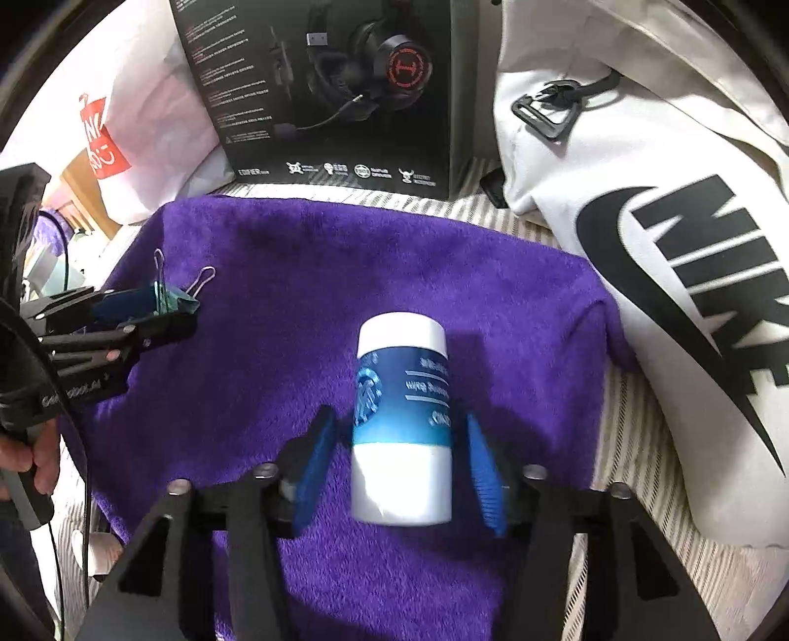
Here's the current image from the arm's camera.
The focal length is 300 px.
Width of the cylindrical balm jar please. Answer in centimeters.
=> Around 3 cm.
Estimate the distance between the camera and the towel at column 530, row 319. Answer in centimeters.
=> Around 13 cm.
Can you measure the towel at column 530, row 319 to the cylindrical balm jar at column 401, row 459 (centimeters)?
=> Around 9 cm.
What depth would a depth sensor at the camera report for the cylindrical balm jar (centimeters)?
=> Around 9 cm.
